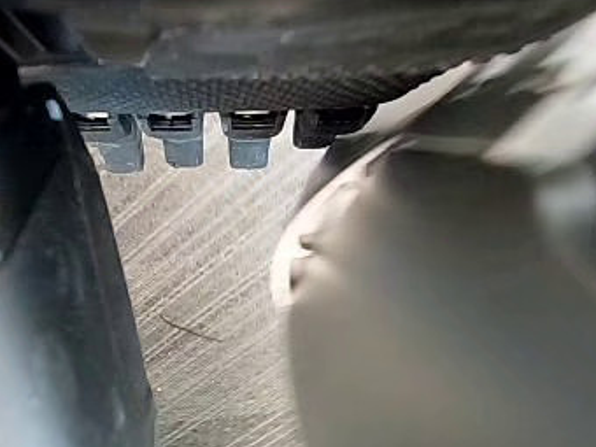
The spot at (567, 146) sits 20.9 centimetres from the camera.
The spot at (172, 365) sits 70.0 centimetres from the camera.
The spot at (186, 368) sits 70.1 centimetres from the camera.
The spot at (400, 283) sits 12.8 centimetres from the camera.
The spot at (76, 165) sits 5.2 centimetres from the camera.
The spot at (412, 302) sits 13.3 centimetres from the camera.
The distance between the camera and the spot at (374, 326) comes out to 12.1 centimetres.
